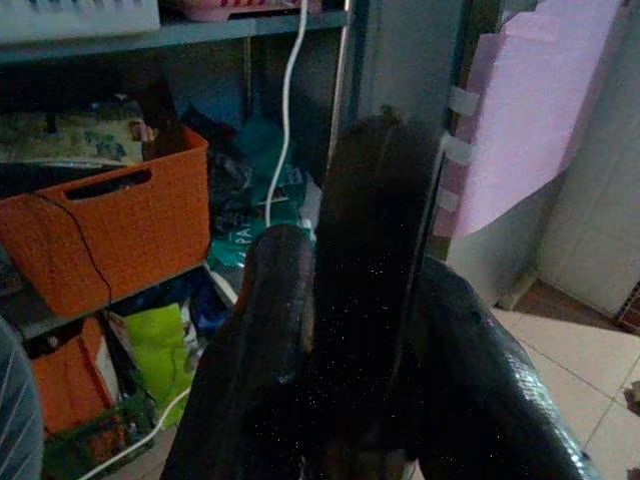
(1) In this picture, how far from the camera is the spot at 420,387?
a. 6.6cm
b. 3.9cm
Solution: a
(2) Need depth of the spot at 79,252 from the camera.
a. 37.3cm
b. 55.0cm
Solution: b
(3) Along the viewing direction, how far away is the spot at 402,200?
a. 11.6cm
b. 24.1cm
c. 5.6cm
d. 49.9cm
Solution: c
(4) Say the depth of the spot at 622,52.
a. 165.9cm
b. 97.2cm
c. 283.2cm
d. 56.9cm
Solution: b
